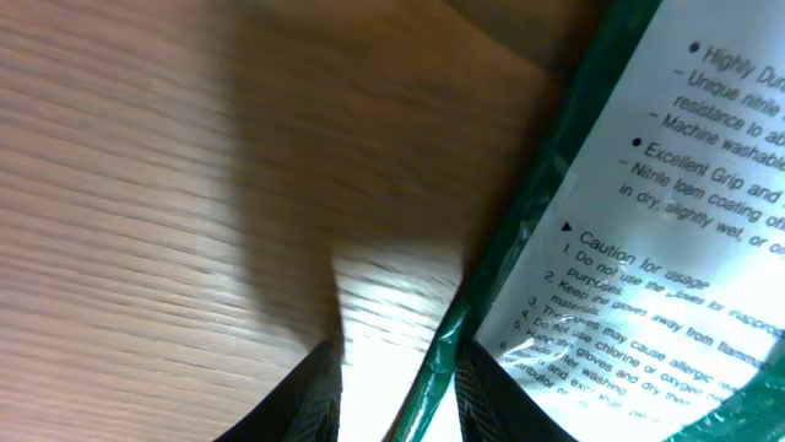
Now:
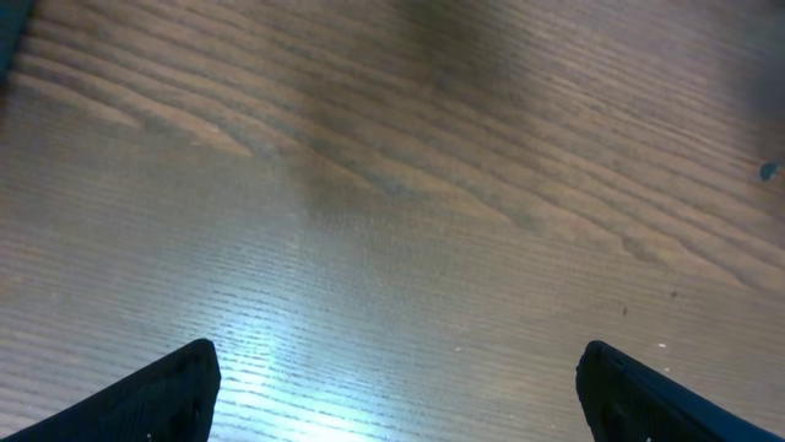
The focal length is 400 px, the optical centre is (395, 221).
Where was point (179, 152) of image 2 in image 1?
out of view
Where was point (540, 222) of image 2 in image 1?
out of view
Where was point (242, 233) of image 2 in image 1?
[207, 233]
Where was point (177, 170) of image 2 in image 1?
out of view
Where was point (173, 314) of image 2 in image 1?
[89, 390]
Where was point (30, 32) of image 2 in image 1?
out of view
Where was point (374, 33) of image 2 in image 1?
out of view
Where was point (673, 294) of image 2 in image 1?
out of view
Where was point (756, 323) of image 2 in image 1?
out of view
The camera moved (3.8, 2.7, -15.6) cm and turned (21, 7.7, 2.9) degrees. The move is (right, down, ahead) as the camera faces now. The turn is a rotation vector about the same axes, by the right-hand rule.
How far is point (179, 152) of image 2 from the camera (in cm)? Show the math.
Same point in image 1: out of view, so can't triangulate
Depth ~ 22.1 cm
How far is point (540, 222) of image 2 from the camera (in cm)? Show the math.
Same point in image 1: out of view, so can't triangulate
Depth ~ 25.5 cm
